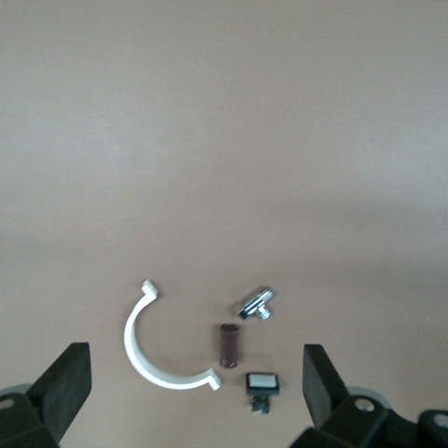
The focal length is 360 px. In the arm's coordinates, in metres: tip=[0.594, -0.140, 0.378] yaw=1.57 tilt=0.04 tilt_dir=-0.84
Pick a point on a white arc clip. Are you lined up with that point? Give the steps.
White arc clip: pixel (155, 375)
Where the gripper would land: (220, 240)
Offset right in the picture ≈ -0.104 m
Offset up in the picture ≈ -0.210 m
Picture right, in the arm's axes = (cos(yaw), sin(yaw)) = (cos(1.57), sin(1.57)) = (0.001, 1.000)
Picture up, in the arm's axes = (-sin(yaw), cos(yaw)) = (-1.000, 0.001)
Move = offset right · picture right + offset up · picture up = -0.104 · (0.001, 1.000) + (-0.210) · (-1.000, 0.001) = (0.210, -0.104) m
Goal = tip + move = (0.594, -0.140) + (0.210, -0.104) = (0.804, -0.244) m
Length of the move = √(0.210² + (-0.104)²) = 0.234 m
Lined up (within 0.02 m)? 0.234 ≥ 0.02, so no
